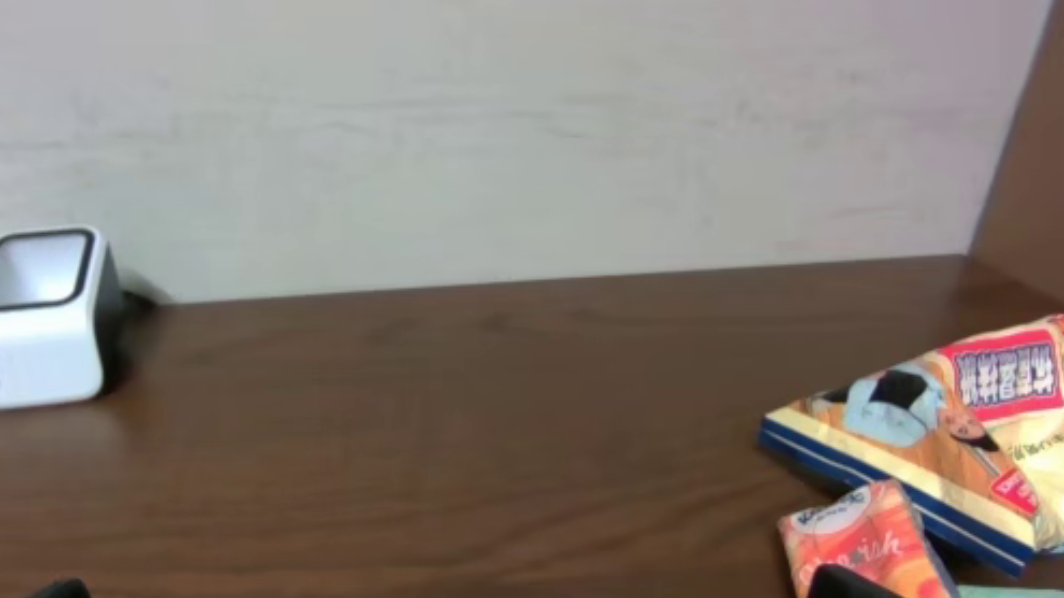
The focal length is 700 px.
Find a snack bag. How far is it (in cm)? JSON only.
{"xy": [981, 433], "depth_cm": 31.1}
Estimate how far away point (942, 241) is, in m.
0.63
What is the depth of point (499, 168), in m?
0.56
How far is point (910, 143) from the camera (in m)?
0.58
